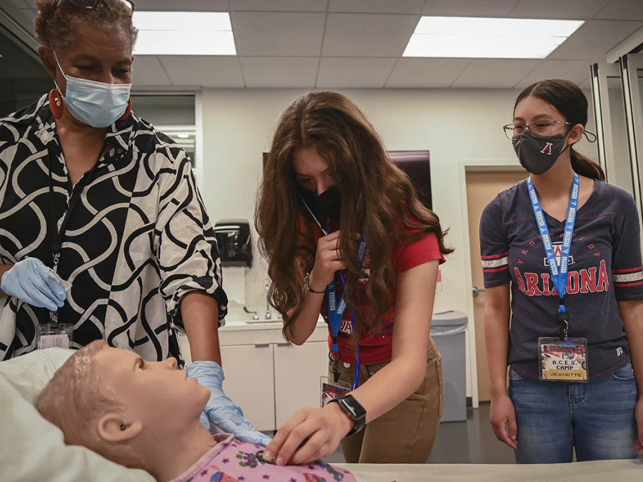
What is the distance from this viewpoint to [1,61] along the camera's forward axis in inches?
118

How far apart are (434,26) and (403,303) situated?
293 centimetres

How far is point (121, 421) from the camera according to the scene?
2.79ft

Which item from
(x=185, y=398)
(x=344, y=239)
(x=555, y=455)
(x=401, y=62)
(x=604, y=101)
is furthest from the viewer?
(x=401, y=62)

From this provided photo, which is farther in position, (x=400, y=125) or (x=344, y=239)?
(x=400, y=125)

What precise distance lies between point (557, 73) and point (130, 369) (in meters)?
4.52

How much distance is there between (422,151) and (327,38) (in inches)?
57.9

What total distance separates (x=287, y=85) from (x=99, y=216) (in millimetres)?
3469

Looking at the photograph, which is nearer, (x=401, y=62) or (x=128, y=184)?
(x=128, y=184)

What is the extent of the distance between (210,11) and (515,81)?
285cm

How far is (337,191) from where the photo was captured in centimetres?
121

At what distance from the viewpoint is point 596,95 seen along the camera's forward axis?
304cm

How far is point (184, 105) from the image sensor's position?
14.4 feet

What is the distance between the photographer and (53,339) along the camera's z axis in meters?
1.09

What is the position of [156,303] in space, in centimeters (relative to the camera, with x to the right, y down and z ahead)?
(-43, 16, 123)

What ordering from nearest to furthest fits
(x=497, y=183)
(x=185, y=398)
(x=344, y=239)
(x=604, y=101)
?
(x=185, y=398), (x=344, y=239), (x=604, y=101), (x=497, y=183)

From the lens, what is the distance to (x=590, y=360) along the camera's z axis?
1.39 m

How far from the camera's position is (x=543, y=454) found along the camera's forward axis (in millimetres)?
1405

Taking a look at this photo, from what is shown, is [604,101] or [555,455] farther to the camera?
[604,101]

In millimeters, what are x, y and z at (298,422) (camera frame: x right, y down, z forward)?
(-43, 333, 866)

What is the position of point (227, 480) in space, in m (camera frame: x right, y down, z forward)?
(-0.17, 0.43, 0.84)

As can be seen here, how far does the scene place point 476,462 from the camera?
293 cm

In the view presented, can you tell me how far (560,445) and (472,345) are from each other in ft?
9.93
